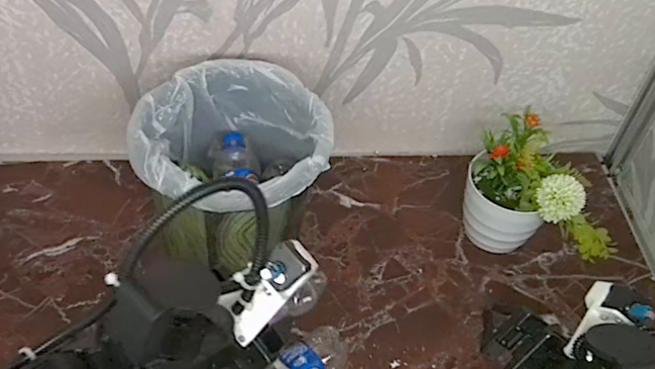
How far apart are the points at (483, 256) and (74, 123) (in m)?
0.678
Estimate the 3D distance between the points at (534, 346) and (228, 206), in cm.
34.8
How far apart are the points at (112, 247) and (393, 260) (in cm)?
42.1
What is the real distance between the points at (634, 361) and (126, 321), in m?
0.421
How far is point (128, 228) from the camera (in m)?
1.145
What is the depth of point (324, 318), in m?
1.043
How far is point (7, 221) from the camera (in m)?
1.153
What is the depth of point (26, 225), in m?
1.148
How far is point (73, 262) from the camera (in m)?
1.104
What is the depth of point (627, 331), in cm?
65.6
